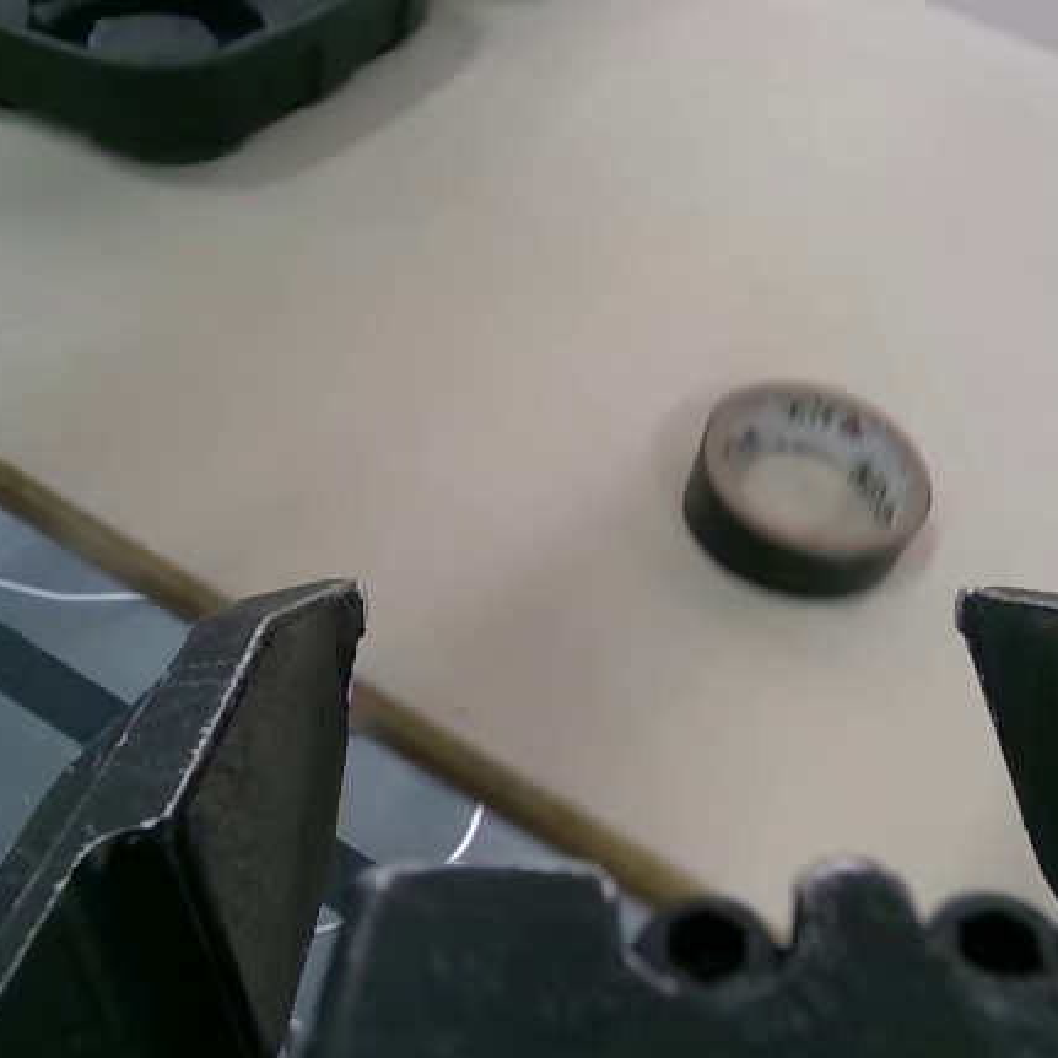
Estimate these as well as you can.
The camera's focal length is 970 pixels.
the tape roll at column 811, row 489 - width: 5.1 cm
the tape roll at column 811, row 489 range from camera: 21.7 cm
